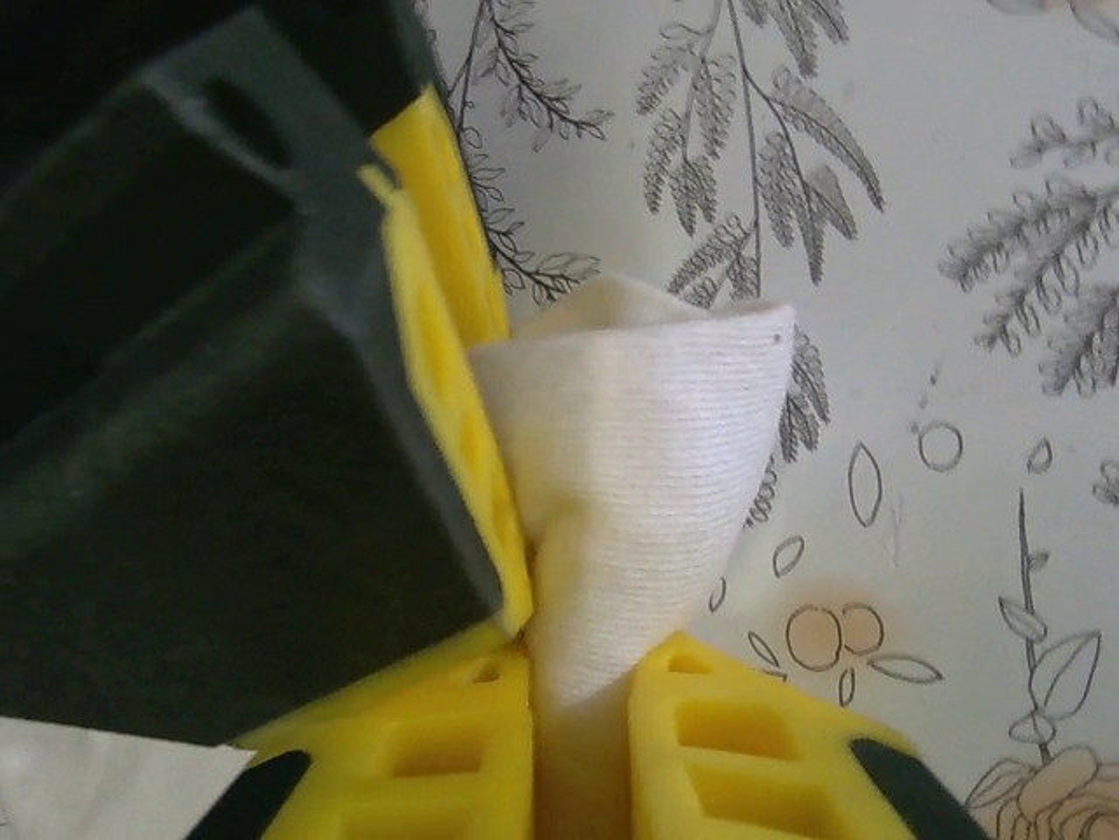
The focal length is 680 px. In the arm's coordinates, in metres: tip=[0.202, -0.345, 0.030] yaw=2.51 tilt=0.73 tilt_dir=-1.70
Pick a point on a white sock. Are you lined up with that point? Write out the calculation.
White sock: pixel (647, 455)
Going straight down, the gripper lands at: (578, 670)
Error right in the picture: about 0.016 m
Error up in the picture: about 0.028 m
Picture right, in the arm's axes = (cos(yaw), sin(yaw)) = (cos(2.51), sin(2.51)) = (-0.807, 0.590)
Picture up, in the arm's axes = (-sin(yaw), cos(yaw)) = (-0.590, -0.807)
Move = error right * picture right + error up * picture up = 0.016 * (-0.807, 0.590) + 0.028 * (-0.590, -0.807) = (-0.029, -0.013) m
Goal = tip + move = (0.202, -0.345) + (-0.029, -0.013) = (0.173, -0.358) m
Distance to move = sqrt((-0.029)^2 + (-0.013)^2) = 0.032 m
Lined up (within 0.02 m)? 0.032 >= 0.02, so no
